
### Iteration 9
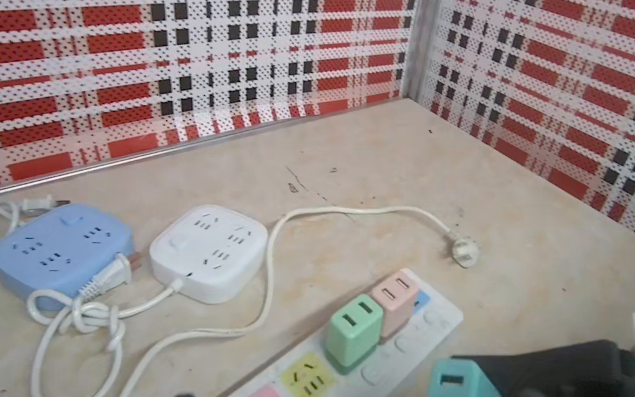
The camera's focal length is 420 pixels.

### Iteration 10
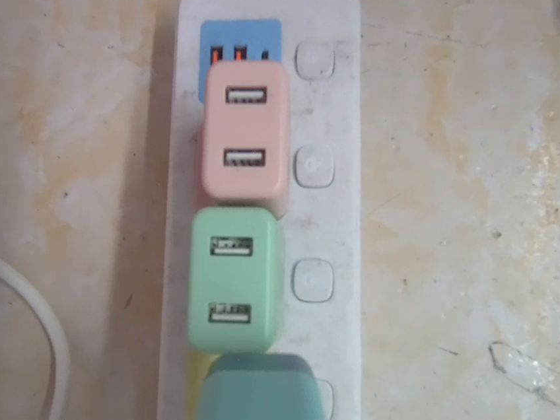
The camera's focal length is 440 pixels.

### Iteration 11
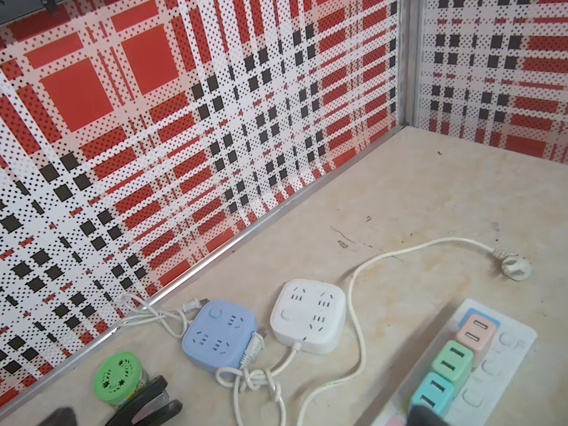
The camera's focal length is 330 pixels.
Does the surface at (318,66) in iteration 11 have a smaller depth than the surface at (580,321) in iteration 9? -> no
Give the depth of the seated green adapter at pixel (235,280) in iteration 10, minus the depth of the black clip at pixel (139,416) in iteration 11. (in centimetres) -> -27.8 centimetres
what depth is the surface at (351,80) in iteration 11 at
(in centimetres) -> about 78.0 centimetres
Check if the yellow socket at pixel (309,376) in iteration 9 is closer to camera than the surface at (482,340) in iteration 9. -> yes
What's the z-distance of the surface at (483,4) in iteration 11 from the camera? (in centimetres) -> about 69.9 centimetres
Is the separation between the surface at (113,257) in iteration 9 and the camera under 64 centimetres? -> yes
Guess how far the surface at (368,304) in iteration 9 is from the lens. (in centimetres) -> about 34.0 centimetres
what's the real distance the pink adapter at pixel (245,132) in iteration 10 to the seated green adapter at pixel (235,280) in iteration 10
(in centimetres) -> about 4.1 centimetres
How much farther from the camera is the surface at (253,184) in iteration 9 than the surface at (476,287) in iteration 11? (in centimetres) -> 8.1 centimetres
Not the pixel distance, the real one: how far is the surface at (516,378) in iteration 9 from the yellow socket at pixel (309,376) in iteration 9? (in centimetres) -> about 17.9 centimetres
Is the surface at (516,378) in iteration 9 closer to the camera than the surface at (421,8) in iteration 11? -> yes
